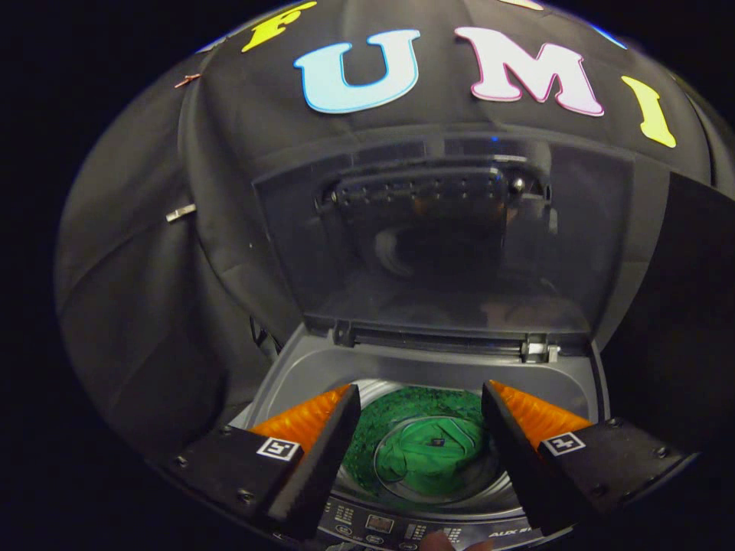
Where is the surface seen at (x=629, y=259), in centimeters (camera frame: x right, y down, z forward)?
(75.2, -7.1, 42.9)

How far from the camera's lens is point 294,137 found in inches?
21.83

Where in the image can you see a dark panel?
(707, 306)

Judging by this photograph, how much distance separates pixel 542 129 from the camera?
0.376 meters

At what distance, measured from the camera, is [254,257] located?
82.9 cm

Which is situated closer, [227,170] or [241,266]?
[227,170]

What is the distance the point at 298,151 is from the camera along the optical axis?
1.891 feet

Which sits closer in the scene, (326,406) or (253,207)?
(326,406)

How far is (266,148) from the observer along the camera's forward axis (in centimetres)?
58.5

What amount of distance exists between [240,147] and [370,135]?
414mm

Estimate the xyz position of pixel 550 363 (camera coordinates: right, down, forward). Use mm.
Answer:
(172, 99, 180)

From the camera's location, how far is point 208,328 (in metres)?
0.887

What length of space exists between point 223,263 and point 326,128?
0.639 meters

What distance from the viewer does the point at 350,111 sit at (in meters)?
0.486

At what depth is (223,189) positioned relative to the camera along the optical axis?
0.696 m

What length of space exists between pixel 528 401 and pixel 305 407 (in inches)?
4.74

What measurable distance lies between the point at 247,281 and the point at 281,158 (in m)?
0.534

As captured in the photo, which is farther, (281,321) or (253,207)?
(281,321)

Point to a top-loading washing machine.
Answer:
(292, 375)
